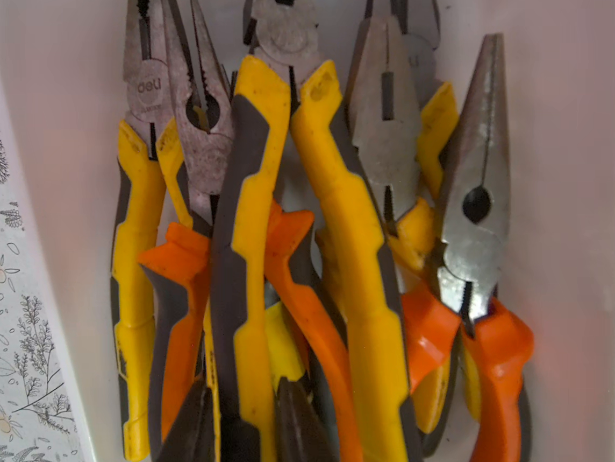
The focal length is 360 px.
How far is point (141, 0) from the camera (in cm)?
12.8
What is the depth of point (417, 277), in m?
0.12
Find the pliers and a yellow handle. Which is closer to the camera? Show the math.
Pliers: pixel (286, 83), depth ≈ 10.7 cm
Yellow handle: pixel (140, 204), depth ≈ 13.5 cm
Comparison: 10.7 < 13.5
Closer: pliers
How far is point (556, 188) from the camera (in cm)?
9.1
